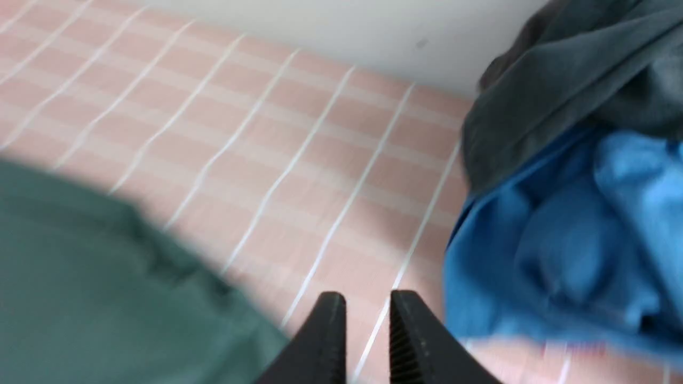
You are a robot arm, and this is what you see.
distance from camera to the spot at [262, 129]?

32.9 centimetres.

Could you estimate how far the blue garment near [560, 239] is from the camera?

20.4 centimetres.

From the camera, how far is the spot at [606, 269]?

18.7 centimetres.

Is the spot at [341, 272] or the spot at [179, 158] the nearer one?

The spot at [341, 272].

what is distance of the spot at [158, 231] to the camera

28.8 centimetres.

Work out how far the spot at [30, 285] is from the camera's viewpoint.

26.4 centimetres.

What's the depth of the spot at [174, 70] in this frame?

36.0 centimetres.

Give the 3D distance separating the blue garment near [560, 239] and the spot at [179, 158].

23.4 centimetres.

